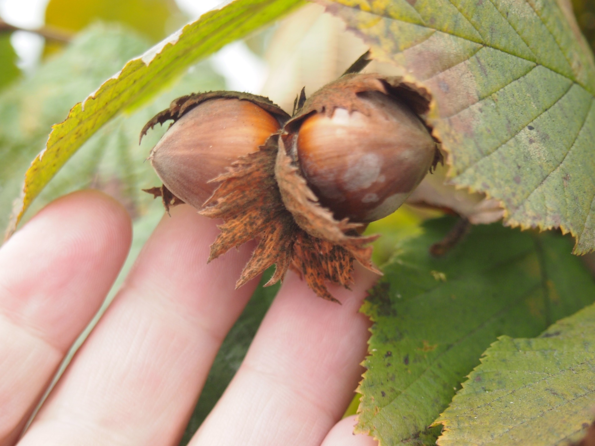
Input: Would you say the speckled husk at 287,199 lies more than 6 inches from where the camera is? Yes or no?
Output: no
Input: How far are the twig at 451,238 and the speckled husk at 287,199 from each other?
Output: They're about 1.7 inches apart.
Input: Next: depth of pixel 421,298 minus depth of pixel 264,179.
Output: The gap is 0.9 inches.
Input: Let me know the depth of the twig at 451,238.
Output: The depth is 4.5 inches.
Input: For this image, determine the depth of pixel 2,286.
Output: Around 4.2 inches.
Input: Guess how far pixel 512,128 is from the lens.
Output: About 3.2 inches from the camera.
